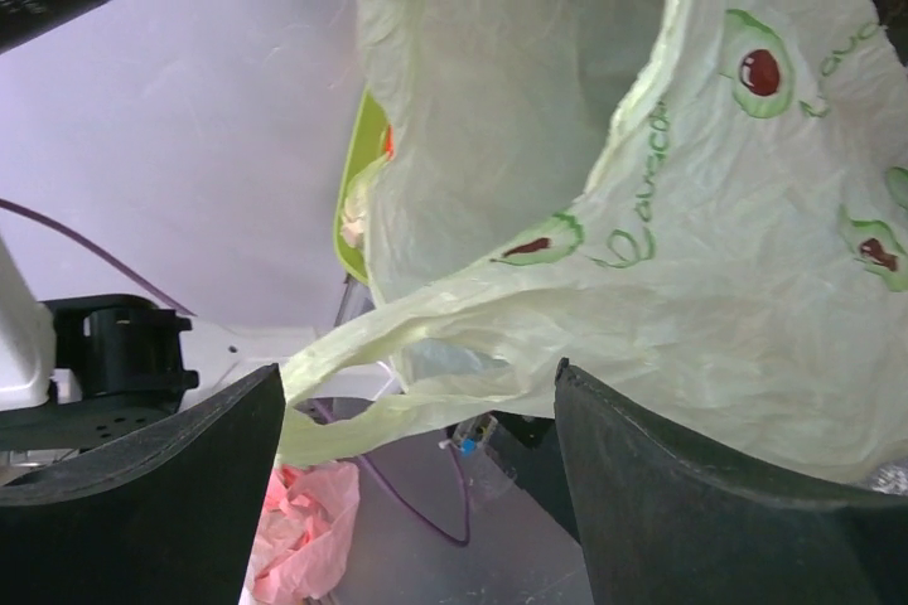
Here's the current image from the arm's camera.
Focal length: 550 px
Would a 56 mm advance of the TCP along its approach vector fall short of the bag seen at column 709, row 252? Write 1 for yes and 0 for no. 1
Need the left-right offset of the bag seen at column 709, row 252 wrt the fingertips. Lining my fingers up with the bag seen at column 709, row 252 takes a sideways move of 0.126 m to the right.
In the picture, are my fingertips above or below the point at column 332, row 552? In the picture, the fingertips are above the point at column 332, row 552.
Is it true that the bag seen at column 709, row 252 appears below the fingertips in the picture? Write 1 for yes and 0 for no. 0.
